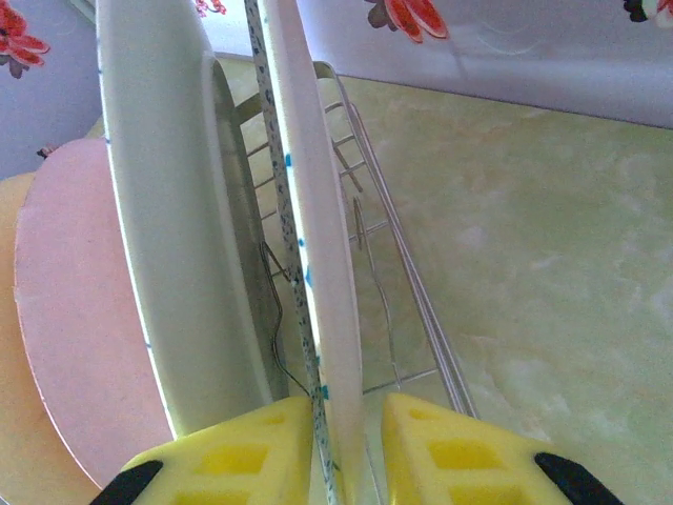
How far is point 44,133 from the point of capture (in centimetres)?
68.1

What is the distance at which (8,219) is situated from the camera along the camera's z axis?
0.169 m

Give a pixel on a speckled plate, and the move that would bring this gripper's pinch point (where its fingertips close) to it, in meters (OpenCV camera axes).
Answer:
(315, 211), offset (-0.005, -0.043, -0.028)

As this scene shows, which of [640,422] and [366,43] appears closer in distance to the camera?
[640,422]

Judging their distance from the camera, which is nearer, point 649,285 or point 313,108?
point 313,108

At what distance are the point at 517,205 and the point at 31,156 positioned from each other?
76.7 centimetres

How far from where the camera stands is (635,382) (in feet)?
0.696

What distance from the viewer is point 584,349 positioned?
9.00 inches

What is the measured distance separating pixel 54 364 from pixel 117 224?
55mm

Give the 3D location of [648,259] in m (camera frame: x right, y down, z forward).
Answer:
(0.178, 0.003, 0.233)

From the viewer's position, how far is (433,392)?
25.5 centimetres

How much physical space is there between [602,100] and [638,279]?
122mm

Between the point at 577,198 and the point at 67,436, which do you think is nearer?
the point at 67,436

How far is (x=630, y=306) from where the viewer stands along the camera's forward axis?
22.7cm

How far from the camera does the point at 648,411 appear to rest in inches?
8.08

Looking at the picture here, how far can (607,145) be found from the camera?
27.0cm

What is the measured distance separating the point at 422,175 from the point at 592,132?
0.120 meters

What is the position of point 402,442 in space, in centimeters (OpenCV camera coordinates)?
(1.1, 3.2, 6.9)
